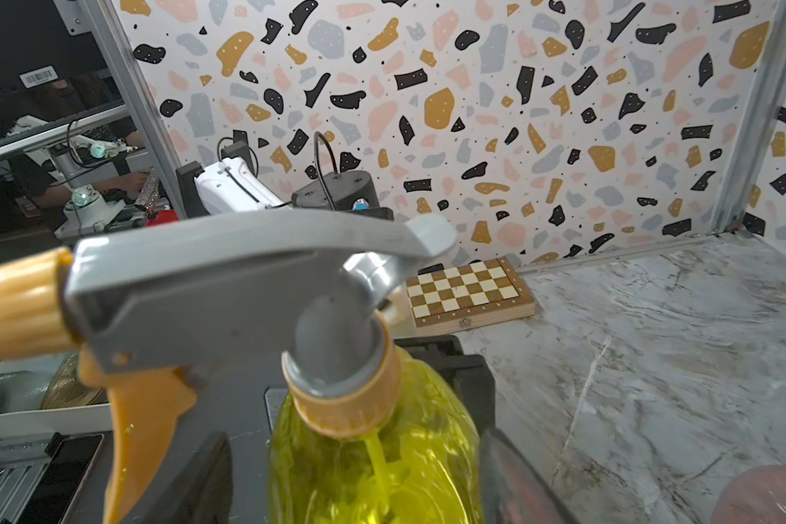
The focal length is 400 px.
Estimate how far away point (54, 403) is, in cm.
62.4
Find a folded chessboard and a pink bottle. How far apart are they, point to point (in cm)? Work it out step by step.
Folded chessboard: at (470, 294), depth ≈ 70.2 cm
Pink bottle: at (782, 523), depth ≈ 35.1 cm
Offset in the image plane ≈ 21.7 cm
Depth offset = 70.2 - 35.1 = 35.1 cm
Total distance = √(offset in the image plane² + depth offset²) = √(21.7² + 35.1²) = 41.3 cm
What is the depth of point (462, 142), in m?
0.723
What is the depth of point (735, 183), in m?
0.745
